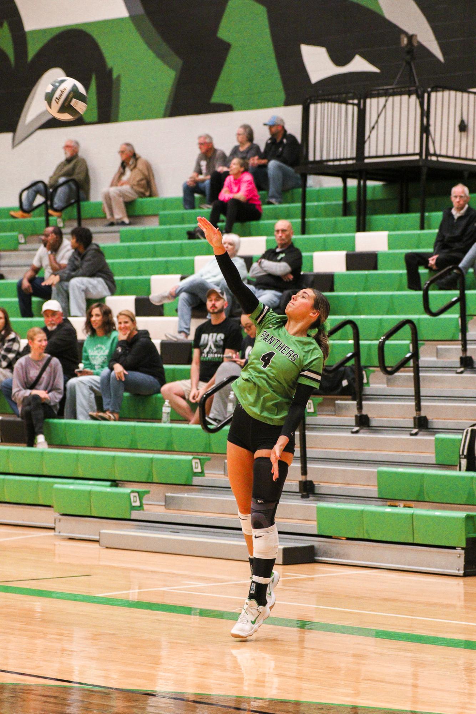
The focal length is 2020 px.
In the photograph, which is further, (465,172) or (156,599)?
(465,172)

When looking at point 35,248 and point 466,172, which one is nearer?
point 466,172

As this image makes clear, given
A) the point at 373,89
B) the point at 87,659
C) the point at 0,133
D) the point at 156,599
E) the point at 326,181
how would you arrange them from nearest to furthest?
the point at 87,659, the point at 156,599, the point at 373,89, the point at 326,181, the point at 0,133

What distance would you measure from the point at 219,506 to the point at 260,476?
201 inches

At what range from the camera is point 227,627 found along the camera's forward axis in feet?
28.3

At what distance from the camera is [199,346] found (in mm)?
15515

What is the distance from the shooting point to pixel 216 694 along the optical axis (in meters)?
6.46

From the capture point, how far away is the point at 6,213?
1090 inches

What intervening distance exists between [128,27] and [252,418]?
19.3 metres

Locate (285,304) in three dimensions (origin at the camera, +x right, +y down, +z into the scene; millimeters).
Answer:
(368, -407, 15616)

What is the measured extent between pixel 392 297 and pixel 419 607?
733 cm

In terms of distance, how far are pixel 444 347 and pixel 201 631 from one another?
23.6 feet

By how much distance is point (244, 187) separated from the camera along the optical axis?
67.3ft

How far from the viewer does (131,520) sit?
13.6 metres

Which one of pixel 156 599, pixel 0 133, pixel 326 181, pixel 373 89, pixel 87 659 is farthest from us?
pixel 0 133

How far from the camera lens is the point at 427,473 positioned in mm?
12004

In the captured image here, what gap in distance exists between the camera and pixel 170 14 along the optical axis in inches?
1039

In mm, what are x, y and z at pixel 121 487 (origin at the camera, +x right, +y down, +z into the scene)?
(-838, 937, 14564)

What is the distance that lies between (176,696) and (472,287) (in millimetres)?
10768

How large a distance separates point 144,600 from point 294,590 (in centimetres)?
89

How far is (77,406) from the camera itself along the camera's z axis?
53.5 ft

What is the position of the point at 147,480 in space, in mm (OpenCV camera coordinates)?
(-639, 870, 14301)
